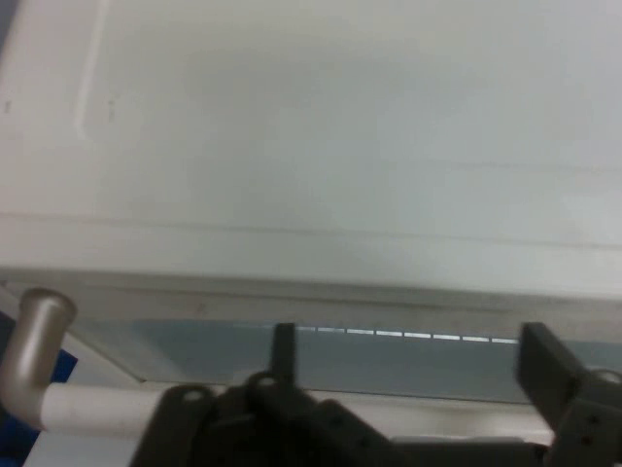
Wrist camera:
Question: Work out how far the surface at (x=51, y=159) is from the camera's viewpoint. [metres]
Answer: roughly 0.244m

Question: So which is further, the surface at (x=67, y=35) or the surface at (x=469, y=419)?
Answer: the surface at (x=67, y=35)

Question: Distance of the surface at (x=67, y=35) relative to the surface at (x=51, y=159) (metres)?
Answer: roughly 0.062m

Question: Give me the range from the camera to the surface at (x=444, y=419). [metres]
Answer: roughly 0.219m

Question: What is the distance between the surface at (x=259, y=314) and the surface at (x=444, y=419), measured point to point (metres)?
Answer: roughly 0.088m

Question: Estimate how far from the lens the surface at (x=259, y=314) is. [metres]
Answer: roughly 0.256m

